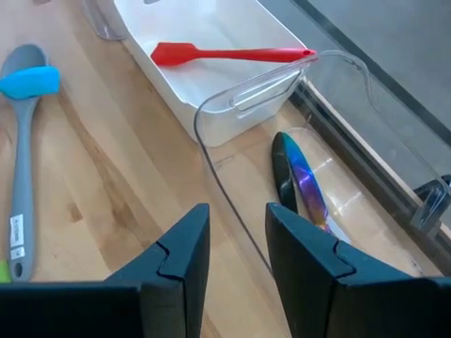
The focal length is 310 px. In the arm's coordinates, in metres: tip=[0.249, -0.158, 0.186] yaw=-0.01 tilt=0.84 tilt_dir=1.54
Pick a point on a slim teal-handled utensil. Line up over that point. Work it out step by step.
Slim teal-handled utensil: at (31, 83)
Going straight down, the gripper lands at: (220, 284)
Error right in the image ≈ -0.206 m
Error up in the image ≈ 0.201 m
Image right, in the arm's axes = (cos(yaw), sin(yaw)) = (cos(-0.01), sin(-0.01)) = (1.000, -0.010)
Image up, in the arm's axes = (-sin(yaw), cos(yaw)) = (0.010, 1.000)
Move = error right * image right + error up * image up = -0.206 * (1.000, -0.010) + 0.201 * (0.010, 1.000) = (-0.204, 0.203) m
New position = tip + move = (0.249, -0.158) + (-0.204, 0.203) = (0.045, 0.045) m
Length of the move = sqrt((-0.204)^2 + 0.203^2) = 0.288 m
Lined up before moving (within 0.02 m)? 0.288 >= 0.02, so no
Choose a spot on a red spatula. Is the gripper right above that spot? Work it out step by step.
Red spatula: at (173, 53)
Going straight down, the gripper lands at: (220, 284)
Error right in the image ≈ -0.056 m
Error up in the image ≈ 0.257 m
Image right, in the arm's axes = (cos(yaw), sin(yaw)) = (cos(-0.01), sin(-0.01)) = (1.000, -0.010)
Image up, in the arm's axes = (-sin(yaw), cos(yaw)) = (0.010, 1.000)
Move = error right * image right + error up * image up = -0.056 * (1.000, -0.010) + 0.257 * (0.010, 1.000) = (-0.053, 0.258) m
New position = tip + move = (0.249, -0.158) + (-0.053, 0.258) = (0.196, 0.100) m
Length of the move = sqrt((-0.053)^2 + 0.258^2) = 0.263 m
Lined up (within 0.02 m)? 0.263 >= 0.02, so no
